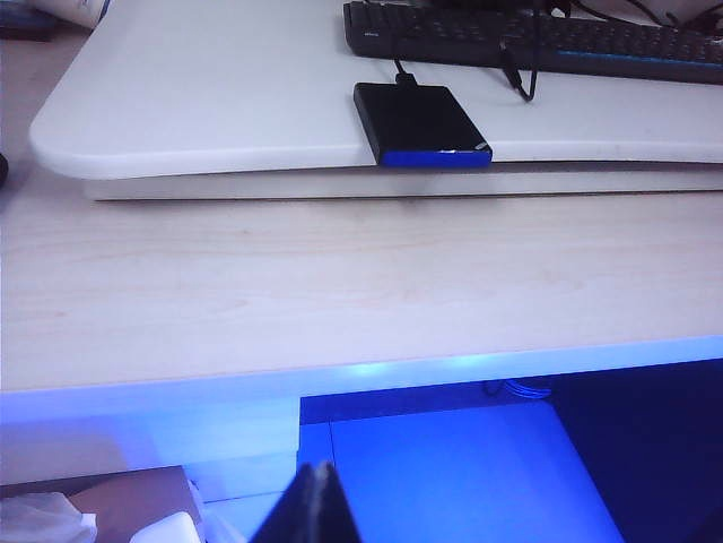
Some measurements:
Operator: Give me the depth of the portable hard drive at (420,126).
a. 71 cm b. 19 cm c. 37 cm d. 136 cm
Robot: c.
Operator: Give me the depth of the black keyboard at (547,39).
a. 182 cm b. 54 cm c. 333 cm d. 99 cm
Robot: b.
Operator: Give me the depth of the white riser board at (205,102).
a. 26 cm b. 39 cm
Robot: b.
Operator: Give me the depth of the spot at pixel (611,205).
a. 45 cm b. 32 cm c. 22 cm d. 64 cm
Robot: a.
Operator: Give me the depth of the spot at pixel (424,421).
a. 63 cm b. 113 cm
Robot: b.
Operator: Give me the depth of the spot at pixel (423,61).
a. 167 cm b. 51 cm c. 92 cm
Robot: b.
Operator: The spot at pixel (198,441) or the spot at pixel (254,396): which one is nearer the camera?
a. the spot at pixel (198,441) b. the spot at pixel (254,396)
Robot: b.
